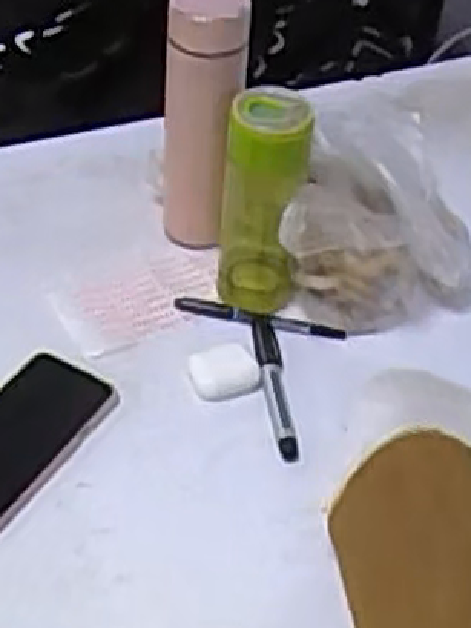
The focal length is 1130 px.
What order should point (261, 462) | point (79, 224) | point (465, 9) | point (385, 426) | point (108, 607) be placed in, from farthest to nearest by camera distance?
point (465, 9), point (79, 224), point (261, 462), point (108, 607), point (385, 426)

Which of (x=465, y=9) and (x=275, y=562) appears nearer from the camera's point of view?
(x=275, y=562)

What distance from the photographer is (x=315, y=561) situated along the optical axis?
30.82 inches

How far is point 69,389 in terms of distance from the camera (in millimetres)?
887

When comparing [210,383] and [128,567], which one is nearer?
[128,567]

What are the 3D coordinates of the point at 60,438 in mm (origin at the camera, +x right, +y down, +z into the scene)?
(-131, 93, 849)

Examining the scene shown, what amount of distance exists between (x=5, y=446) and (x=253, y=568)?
0.675 ft

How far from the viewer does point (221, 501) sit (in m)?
0.834

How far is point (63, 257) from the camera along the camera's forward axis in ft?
3.386

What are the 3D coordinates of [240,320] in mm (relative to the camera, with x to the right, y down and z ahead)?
(4, 5, 959)

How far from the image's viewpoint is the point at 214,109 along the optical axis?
36.61 inches

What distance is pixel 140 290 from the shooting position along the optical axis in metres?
0.990

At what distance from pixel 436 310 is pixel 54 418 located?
34.4cm

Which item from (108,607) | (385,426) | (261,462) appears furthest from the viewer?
(261,462)

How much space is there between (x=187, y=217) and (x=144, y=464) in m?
0.261

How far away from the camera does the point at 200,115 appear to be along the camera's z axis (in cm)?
93.1

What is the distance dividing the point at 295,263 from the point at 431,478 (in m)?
0.335

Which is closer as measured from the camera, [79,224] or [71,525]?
[71,525]

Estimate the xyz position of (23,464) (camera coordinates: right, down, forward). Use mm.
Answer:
(-155, 110, 831)

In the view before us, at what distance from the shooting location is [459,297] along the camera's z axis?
0.976m

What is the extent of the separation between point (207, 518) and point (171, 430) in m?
0.081

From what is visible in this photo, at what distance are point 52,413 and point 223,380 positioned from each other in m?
0.136

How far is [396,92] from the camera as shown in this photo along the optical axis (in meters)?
1.240
